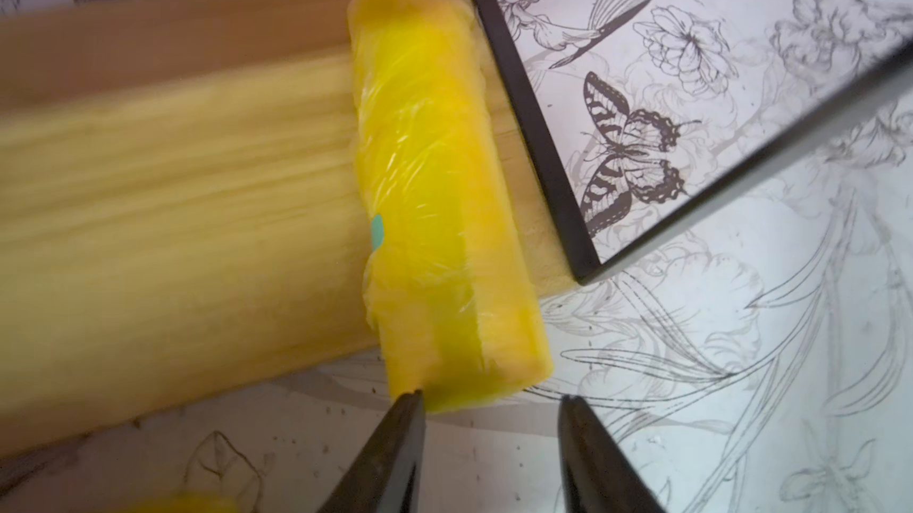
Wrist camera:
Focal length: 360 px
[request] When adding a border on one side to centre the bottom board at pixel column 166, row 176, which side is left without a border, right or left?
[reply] right
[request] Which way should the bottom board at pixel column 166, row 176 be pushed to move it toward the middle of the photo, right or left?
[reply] right
